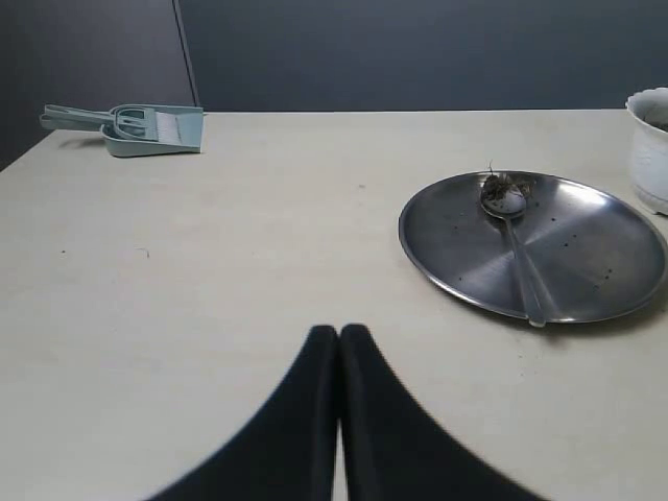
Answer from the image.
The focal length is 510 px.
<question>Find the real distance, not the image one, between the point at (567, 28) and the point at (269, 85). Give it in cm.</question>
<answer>51.7</answer>
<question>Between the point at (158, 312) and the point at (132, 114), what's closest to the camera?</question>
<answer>point at (158, 312)</answer>
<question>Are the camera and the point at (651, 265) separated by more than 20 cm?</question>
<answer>Yes.</answer>
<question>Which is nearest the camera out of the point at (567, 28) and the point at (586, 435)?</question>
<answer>point at (586, 435)</answer>
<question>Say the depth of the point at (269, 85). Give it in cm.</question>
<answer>96.8</answer>
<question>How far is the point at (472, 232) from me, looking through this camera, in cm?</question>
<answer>44.2</answer>
